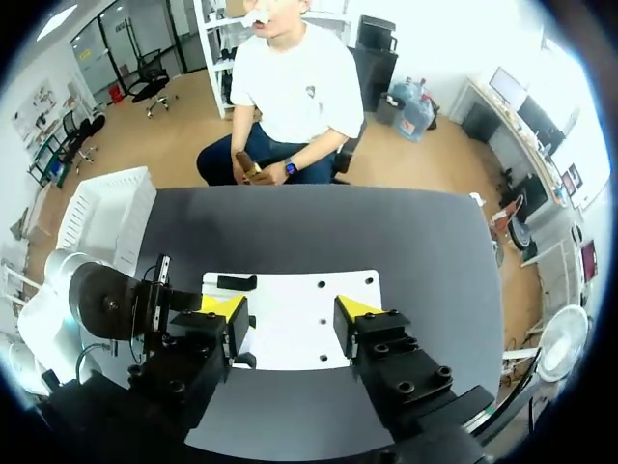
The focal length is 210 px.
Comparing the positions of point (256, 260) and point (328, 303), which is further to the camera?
point (256, 260)

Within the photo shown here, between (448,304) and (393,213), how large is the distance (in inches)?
8.75

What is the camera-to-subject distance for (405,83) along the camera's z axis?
143.8 centimetres

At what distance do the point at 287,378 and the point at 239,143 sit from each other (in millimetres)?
770

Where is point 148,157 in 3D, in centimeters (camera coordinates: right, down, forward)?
(-144.3, -66.0, 150.6)

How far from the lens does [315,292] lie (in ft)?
1.024

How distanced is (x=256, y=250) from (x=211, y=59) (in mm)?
1782

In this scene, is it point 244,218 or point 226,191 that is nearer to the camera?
point 244,218

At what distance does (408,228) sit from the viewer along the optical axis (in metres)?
0.369

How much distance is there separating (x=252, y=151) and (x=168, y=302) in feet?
2.469

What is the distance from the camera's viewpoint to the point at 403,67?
145.9cm

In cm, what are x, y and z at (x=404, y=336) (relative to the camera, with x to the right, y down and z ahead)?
(4.6, 4.8, 7.0)

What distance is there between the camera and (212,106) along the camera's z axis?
182.5cm

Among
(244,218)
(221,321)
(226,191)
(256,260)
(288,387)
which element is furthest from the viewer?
(226,191)

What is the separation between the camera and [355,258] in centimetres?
34.3

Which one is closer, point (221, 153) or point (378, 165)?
point (221, 153)

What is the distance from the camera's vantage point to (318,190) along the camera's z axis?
407mm

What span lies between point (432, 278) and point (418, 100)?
1.791m

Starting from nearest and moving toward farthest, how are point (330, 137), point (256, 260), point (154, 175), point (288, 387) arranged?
point (288, 387)
point (256, 260)
point (330, 137)
point (154, 175)

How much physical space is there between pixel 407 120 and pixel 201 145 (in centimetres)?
186.1

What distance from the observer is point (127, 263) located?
297 millimetres

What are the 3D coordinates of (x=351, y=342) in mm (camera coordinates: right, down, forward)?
(23, 52, 78)

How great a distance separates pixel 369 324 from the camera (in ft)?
0.251
